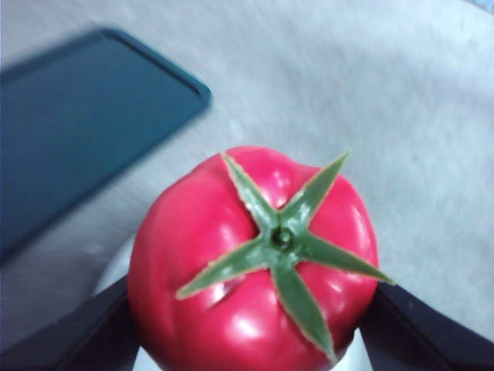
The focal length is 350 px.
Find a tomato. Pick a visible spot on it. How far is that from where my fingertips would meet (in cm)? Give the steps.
Where the fingertips would meet: pixel (255, 270), depth ≈ 12.3 cm
Tomato: pixel (252, 318), depth ≈ 8.6 cm
Ahead = object depth - fingertip depth = 8.6 - 12.3 = -3.7 cm
Right of the fingertips ≈ -0.1 cm
Down from the fingertips ≈ 0.3 cm
Total distance = √(ahead² + right² + down²) = √((-3.7)² + (-0.1)² + 0.3²) = 3.7 cm
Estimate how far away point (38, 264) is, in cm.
23.6
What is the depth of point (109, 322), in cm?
9.0
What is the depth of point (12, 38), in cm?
35.6
